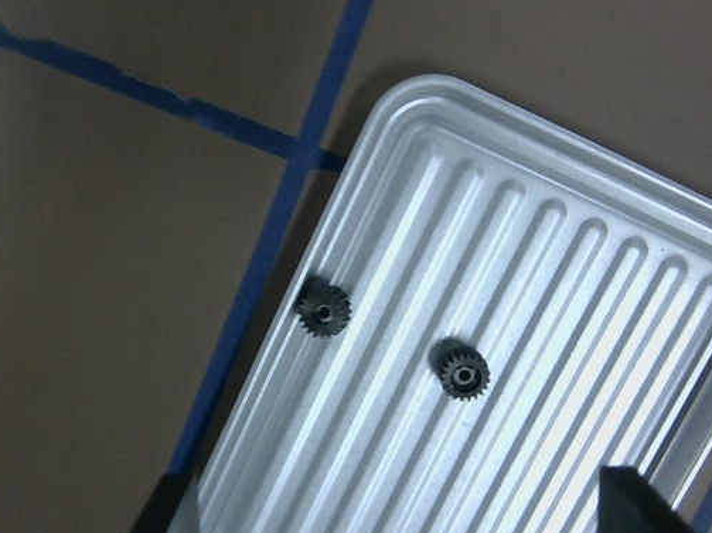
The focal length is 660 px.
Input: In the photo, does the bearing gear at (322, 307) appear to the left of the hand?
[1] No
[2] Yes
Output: [2] Yes
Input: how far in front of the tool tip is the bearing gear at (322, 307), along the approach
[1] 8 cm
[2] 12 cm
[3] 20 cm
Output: [2] 12 cm
